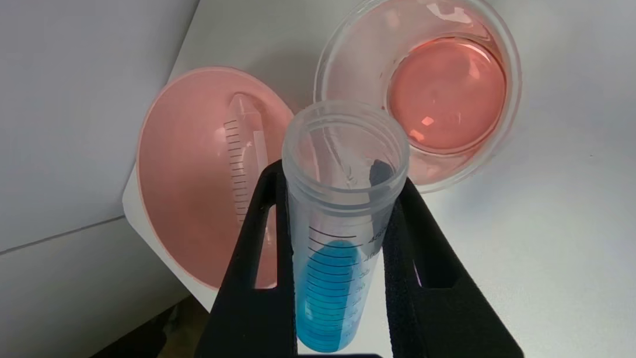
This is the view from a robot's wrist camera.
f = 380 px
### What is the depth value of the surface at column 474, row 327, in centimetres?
7.0cm

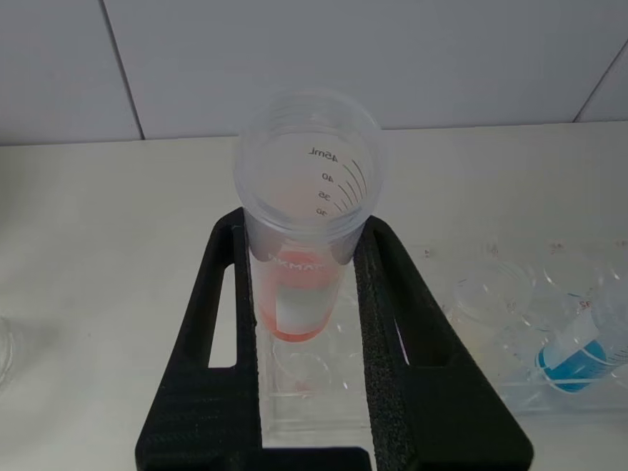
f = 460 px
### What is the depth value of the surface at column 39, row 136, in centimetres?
39.2cm

